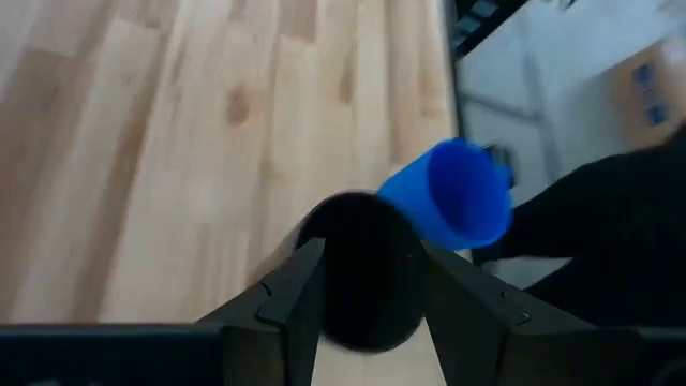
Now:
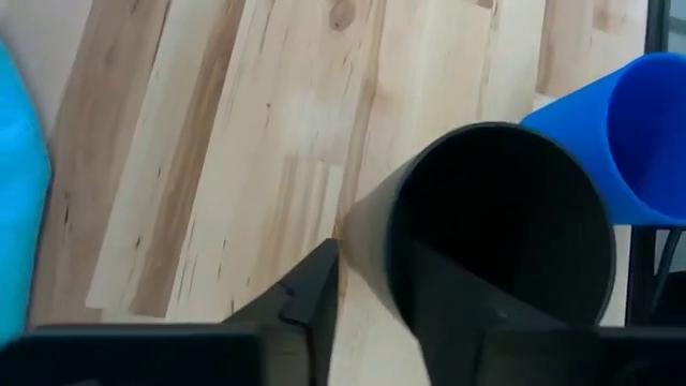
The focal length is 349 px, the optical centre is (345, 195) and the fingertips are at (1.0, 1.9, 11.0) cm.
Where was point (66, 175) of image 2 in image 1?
out of view
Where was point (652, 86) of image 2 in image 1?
[453, 163]
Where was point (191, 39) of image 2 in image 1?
[103, 133]
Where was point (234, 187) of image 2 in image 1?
[152, 257]
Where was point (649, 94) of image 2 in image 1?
[453, 164]
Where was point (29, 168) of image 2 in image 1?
out of view
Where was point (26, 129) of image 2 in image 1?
out of view
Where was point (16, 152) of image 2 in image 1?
out of view
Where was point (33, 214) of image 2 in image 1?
out of view
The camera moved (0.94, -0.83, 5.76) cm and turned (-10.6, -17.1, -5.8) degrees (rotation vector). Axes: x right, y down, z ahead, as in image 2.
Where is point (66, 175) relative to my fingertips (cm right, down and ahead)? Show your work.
In image 1: out of view, so can't triangulate
Estimated depth: about 19.9 cm
Right of the camera: about -16.1 cm
Down from the camera: about -1.2 cm
Offset = (right, down, depth) - fingertips = (-16.1, -1.2, 19.9) - (1.0, 1.9, 11.0) = (-17.1, -3.1, 8.9) cm
Between the fingers? no
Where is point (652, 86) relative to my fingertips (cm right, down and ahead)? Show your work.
In image 1: (453, 163)
Lens distortion: small
Corrected for the turn = (453, 163) rotated by (10.6, 17.1, 5.8) degrees = (597, 104)
Shift in x = 597 - 652 = -55 px
Pixels from centre = 597 - 345 = 252 px
Depth = (focal length * move right - pixels from centre * move ahead) / shift = (349 * 0.94 - 252 * 5.76) / (-55) = (328.06 - 1451.52) / (-55) = -1123.46 / (-55) = 20.4 cm
Right of the camera: about 18.2 cm
Down from the camera: about -6.5 cm
Offset = (right, down, depth) - fingertips = (18.2, -6.5, 20.4) - (1.0, 1.9, 11.0) = (17.2, -8.4, 9.4) cm
Between the fingers? no
